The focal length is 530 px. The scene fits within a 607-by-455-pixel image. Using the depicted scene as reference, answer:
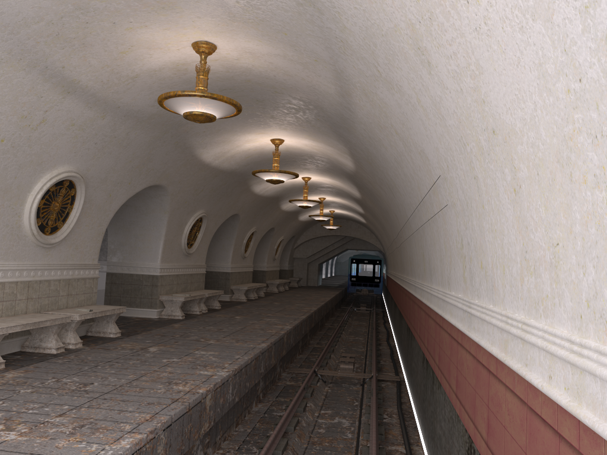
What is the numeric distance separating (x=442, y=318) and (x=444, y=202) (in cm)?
142

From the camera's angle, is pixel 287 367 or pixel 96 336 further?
pixel 287 367

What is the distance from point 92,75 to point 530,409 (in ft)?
20.1

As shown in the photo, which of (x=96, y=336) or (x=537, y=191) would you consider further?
(x=96, y=336)

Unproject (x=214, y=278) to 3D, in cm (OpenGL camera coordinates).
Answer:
(-304, -176, -1804)

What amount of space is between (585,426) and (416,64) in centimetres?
246

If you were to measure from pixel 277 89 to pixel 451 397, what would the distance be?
503 centimetres

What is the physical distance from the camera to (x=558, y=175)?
72.4 inches

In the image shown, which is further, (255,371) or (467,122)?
(255,371)

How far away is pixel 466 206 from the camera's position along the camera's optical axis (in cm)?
362

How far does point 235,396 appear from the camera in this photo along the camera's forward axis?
273 inches

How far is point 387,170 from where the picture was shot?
312 inches

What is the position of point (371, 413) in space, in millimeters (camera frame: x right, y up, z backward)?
(1087, -2975, -8416)

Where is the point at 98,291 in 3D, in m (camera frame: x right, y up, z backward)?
(-4.77, -1.48, -12.21)

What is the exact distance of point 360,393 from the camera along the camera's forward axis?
10536mm

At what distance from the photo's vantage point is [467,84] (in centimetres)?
269

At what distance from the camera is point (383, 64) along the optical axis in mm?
4229

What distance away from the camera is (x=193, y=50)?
6.54m

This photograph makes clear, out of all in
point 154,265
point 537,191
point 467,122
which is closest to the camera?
point 537,191

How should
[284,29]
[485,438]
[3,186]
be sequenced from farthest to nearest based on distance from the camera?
[3,186], [284,29], [485,438]

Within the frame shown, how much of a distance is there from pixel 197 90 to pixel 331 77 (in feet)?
5.37

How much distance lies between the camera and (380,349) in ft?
51.2

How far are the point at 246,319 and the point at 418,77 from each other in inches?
389
